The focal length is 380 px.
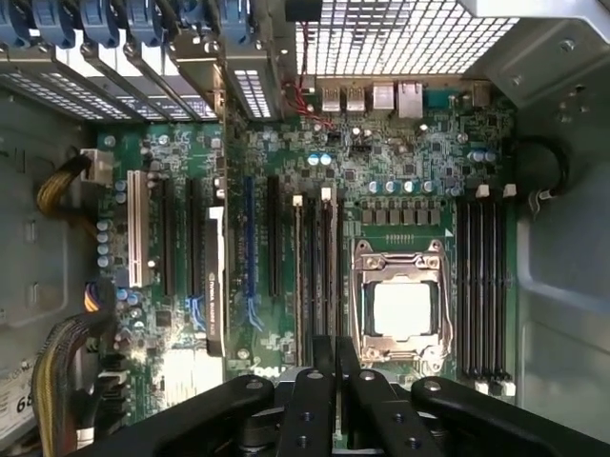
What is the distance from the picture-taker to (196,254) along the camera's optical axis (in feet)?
0.920

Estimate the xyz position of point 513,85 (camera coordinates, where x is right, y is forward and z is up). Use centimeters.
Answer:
(12.6, 22.3, 8.9)

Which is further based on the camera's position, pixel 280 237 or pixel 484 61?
pixel 280 237

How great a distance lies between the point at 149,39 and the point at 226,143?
6.5 cm

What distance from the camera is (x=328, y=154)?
0.936 ft

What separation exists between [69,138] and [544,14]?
289 millimetres

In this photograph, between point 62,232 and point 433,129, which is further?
point 433,129

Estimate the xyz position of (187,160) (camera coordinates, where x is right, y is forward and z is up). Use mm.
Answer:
(-90, 287, 56)

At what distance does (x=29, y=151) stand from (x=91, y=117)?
0.055 metres

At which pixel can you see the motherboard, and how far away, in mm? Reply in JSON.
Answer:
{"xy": [418, 143], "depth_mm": 286}

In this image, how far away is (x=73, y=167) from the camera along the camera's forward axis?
8.89 inches

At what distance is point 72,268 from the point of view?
26.6 cm

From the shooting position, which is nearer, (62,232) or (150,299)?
(62,232)

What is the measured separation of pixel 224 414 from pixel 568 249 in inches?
9.42

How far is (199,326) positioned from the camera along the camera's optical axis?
28.8cm

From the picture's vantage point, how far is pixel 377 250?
28.7cm

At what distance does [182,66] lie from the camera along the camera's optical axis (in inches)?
7.21

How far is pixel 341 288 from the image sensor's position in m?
0.286
